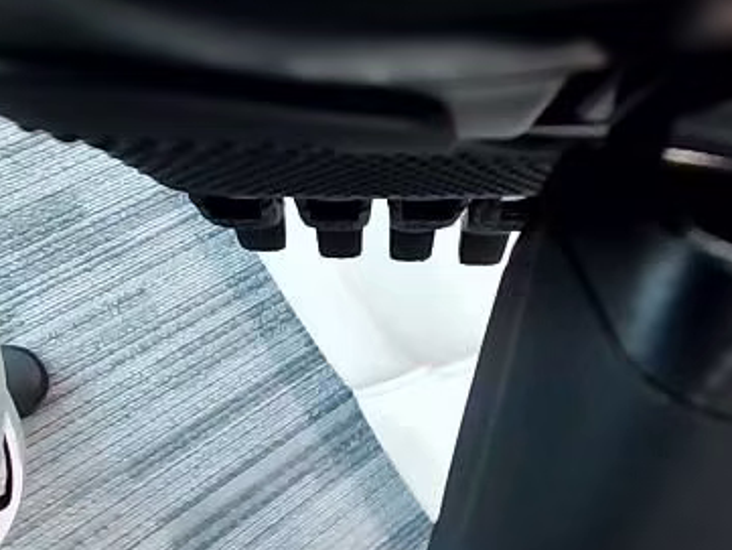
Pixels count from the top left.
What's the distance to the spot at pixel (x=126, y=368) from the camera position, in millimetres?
592 millimetres

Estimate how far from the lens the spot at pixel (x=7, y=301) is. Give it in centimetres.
57.5 centimetres

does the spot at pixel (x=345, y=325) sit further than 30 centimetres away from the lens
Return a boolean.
True

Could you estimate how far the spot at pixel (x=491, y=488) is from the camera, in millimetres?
58 millimetres

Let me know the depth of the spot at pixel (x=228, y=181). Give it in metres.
0.085 metres

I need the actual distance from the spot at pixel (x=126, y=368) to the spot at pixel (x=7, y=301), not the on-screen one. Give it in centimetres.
12.1 centimetres

